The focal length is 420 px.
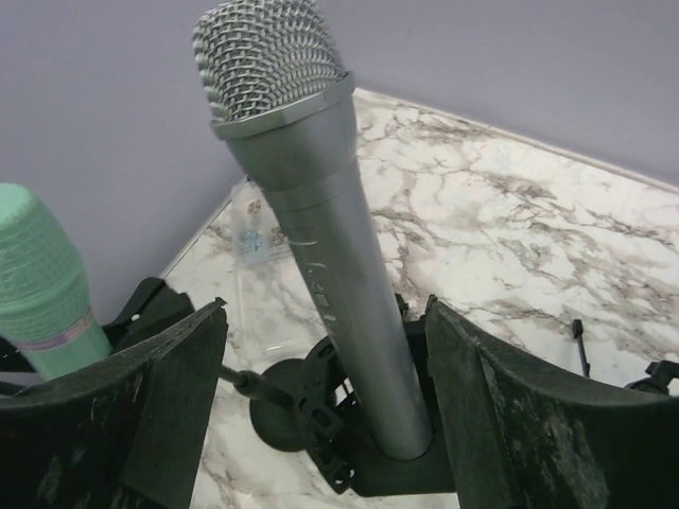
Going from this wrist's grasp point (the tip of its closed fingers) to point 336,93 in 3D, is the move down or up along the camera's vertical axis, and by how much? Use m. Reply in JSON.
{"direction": "up", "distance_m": 0.068}

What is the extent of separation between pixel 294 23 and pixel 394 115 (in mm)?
620

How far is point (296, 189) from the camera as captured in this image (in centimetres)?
13.4

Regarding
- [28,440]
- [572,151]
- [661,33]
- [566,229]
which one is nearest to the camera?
[28,440]

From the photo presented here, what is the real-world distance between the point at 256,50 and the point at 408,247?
1.584 ft

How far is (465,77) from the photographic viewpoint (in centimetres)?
61.0

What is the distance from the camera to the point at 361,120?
0.713 m

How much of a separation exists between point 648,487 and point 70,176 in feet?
2.004

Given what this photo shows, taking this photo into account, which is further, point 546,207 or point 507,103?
point 507,103

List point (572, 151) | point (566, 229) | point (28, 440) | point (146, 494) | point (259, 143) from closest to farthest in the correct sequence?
point (28, 440), point (146, 494), point (259, 143), point (566, 229), point (572, 151)

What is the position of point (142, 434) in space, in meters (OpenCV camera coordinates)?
(-0.042, 0.037, 0.086)

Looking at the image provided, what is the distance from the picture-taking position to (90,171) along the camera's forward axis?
53.2cm

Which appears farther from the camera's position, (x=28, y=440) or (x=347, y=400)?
(x=347, y=400)

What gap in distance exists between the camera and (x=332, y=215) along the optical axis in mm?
143

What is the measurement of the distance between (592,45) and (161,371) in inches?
21.96

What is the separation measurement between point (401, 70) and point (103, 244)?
52.7 cm

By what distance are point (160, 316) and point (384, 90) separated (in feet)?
2.029

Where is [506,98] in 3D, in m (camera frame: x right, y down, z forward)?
(0.236, -0.228, 0.594)

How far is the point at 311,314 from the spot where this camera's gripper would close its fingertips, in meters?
0.422

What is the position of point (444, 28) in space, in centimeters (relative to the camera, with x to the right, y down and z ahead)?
(13.9, -31.2, 56.3)

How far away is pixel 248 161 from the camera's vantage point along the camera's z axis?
5.16 inches

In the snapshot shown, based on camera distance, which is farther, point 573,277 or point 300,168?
point 573,277

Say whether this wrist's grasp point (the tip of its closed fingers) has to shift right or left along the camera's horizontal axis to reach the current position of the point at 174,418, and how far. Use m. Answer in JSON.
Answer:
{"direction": "left", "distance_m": 0.036}

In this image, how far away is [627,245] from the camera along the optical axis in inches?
20.29

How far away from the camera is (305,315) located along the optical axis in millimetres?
567

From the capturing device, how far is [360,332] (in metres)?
0.171

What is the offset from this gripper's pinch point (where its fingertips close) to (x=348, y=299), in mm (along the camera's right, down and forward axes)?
(8, -3, 12)
